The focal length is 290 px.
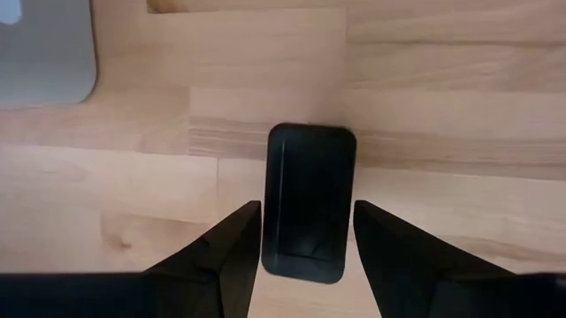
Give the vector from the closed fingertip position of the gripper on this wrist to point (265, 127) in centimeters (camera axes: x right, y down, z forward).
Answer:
(-2.3, -4.1, 7.2)

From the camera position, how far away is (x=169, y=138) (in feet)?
0.647

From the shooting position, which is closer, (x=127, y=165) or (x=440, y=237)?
(x=440, y=237)

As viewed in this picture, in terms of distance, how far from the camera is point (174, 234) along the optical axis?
20.6 cm

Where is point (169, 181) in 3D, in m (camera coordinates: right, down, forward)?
(-0.082, 0.014, 0.202)

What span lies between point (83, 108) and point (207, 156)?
10.4 centimetres

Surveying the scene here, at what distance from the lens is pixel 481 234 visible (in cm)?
16.3

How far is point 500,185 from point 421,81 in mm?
72

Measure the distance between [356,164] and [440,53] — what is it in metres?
0.076

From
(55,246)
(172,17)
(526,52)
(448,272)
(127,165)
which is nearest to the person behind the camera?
(448,272)

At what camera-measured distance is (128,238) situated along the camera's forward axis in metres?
0.215

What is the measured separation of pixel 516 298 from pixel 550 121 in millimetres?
163

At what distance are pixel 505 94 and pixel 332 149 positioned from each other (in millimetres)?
120

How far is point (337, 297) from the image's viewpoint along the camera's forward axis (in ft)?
0.611

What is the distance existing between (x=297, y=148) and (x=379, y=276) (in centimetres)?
4.7

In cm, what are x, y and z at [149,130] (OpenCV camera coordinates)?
(-9.6, -2.2, 20.0)

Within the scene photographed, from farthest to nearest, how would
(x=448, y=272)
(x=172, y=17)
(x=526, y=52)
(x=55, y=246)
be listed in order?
(x=55, y=246) > (x=172, y=17) > (x=526, y=52) > (x=448, y=272)

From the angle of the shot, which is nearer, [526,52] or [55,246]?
[526,52]

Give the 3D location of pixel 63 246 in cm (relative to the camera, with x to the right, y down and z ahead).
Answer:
(-18.0, 6.9, 23.0)

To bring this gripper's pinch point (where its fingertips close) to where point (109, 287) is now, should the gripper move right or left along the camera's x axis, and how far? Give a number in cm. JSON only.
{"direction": "left", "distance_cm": 3.2}

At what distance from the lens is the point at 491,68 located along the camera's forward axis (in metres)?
0.151

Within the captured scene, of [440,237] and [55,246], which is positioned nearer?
[440,237]

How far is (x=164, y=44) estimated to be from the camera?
18.9 cm

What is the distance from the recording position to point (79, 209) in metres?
0.222

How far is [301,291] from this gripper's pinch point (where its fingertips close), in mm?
106

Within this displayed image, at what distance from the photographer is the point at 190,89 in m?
0.189

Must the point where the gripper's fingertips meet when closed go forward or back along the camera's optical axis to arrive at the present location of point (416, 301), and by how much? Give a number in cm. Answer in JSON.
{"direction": "back", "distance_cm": 5.1}
